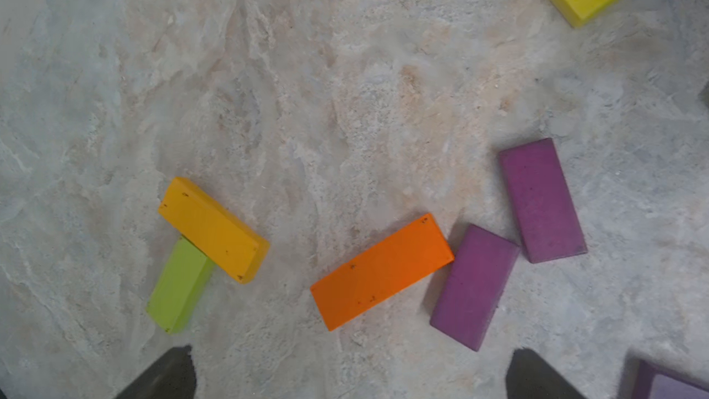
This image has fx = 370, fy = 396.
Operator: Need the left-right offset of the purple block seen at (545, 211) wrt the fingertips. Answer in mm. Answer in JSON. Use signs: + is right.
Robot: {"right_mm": 102}
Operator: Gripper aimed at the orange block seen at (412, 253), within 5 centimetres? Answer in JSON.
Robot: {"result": false}
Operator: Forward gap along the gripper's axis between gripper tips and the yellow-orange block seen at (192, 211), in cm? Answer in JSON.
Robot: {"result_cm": 15.8}
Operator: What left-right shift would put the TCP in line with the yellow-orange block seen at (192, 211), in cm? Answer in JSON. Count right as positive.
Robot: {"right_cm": -11.5}
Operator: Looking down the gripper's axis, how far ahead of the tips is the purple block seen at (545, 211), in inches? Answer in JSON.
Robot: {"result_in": 3.9}
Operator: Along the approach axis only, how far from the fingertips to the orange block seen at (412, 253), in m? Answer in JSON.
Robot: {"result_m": 0.105}
